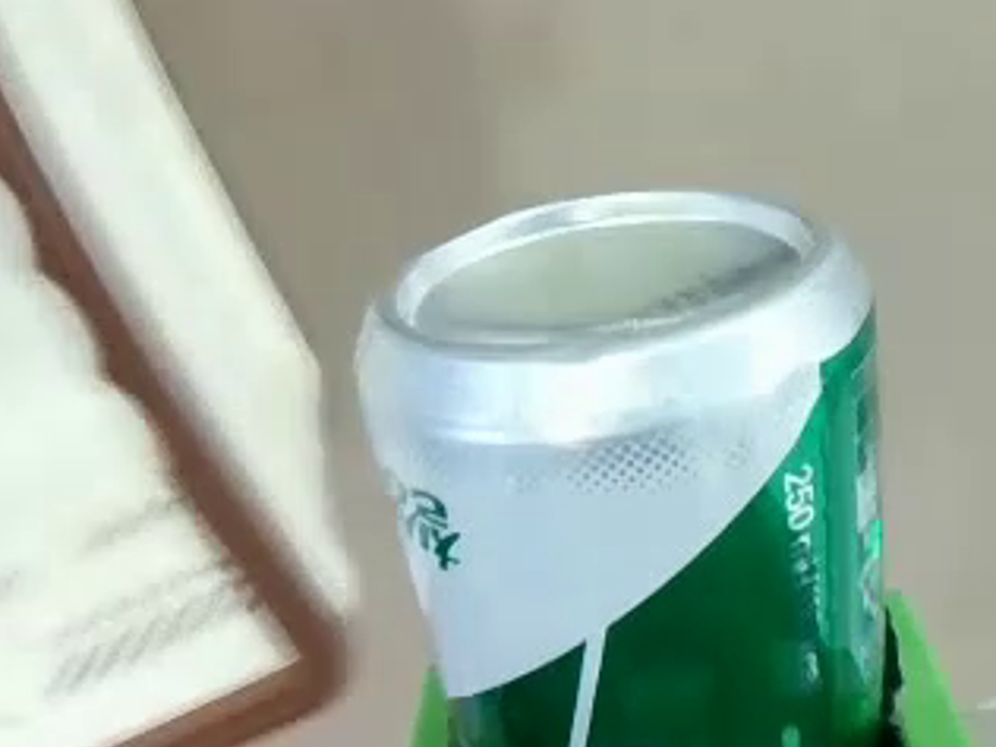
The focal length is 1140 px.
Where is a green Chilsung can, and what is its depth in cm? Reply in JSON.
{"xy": [622, 389], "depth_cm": 9.3}
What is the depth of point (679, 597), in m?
0.099
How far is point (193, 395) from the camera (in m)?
0.238
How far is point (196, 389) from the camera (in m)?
0.241
